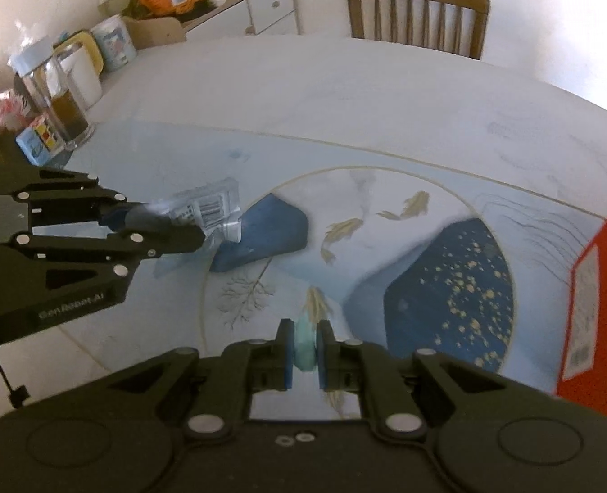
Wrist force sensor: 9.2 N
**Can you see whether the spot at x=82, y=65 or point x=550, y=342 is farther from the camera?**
the spot at x=82, y=65

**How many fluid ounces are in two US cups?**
16 fluid ounces

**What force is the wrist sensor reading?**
9.2 N

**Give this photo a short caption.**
Robot grippers over a patterned table

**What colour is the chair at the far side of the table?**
The chair is brown.

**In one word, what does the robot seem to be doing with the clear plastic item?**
Gripping

